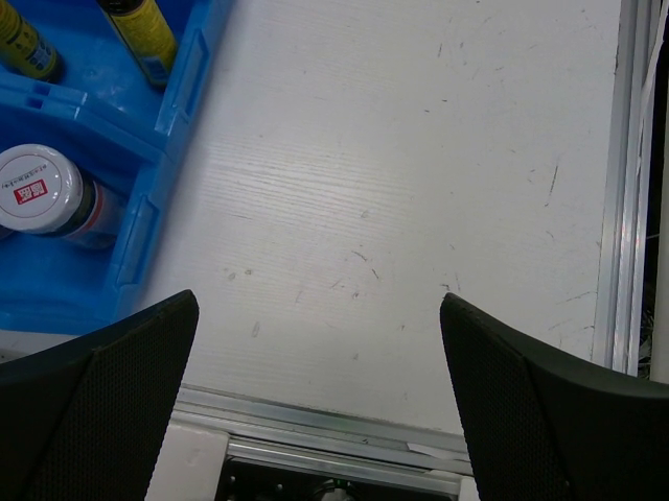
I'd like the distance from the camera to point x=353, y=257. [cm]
37.8 centimeters
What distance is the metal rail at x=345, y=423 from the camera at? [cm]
35.8 centimeters
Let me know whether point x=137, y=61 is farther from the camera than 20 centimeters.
Yes
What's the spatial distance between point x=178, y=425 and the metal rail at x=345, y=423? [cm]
14.3 centimeters
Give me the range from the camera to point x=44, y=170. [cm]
27.3 centimeters
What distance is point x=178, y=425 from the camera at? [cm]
34.4 centimeters
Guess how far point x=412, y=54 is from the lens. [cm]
41.2 centimeters
